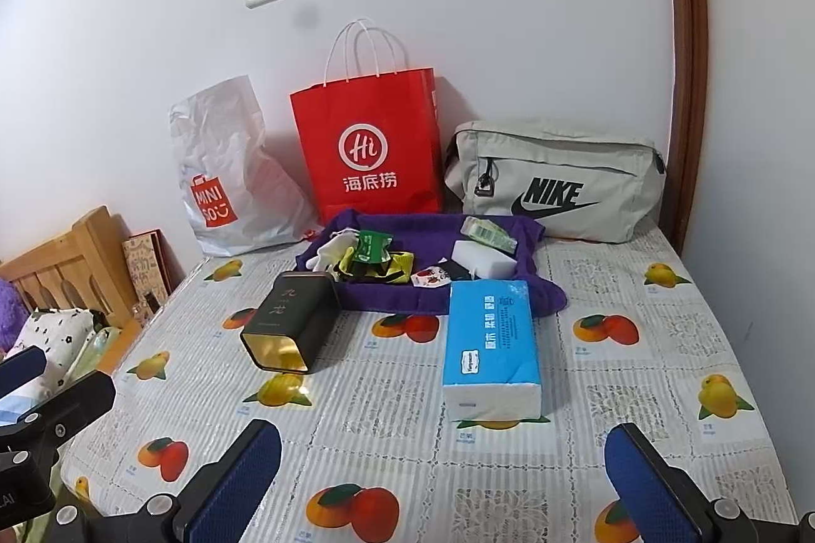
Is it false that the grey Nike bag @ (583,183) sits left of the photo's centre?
Yes
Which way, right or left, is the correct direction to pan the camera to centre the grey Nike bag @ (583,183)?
Right
